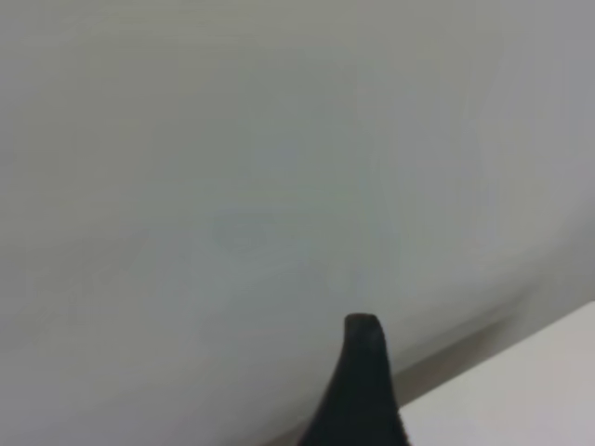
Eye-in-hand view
foreground pick, the spot at (48, 304) vs the spot at (216, 373) = spot at (48, 304)
the spot at (289, 77) z distance from camera (centimeters) = 28.7
viewer distance to the spot at (336, 410) (centimeters) = 8.7
camera-to-spot at (21, 223) distance (centimeters) = 26.9
the spot at (550, 112) depth (from camera) (centimeters) = 46.8
true distance the spot at (48, 304) to the spot at (216, 373) (centimeters) = 16.7
depth reading for the spot at (383, 119) (centimeters) = 35.1
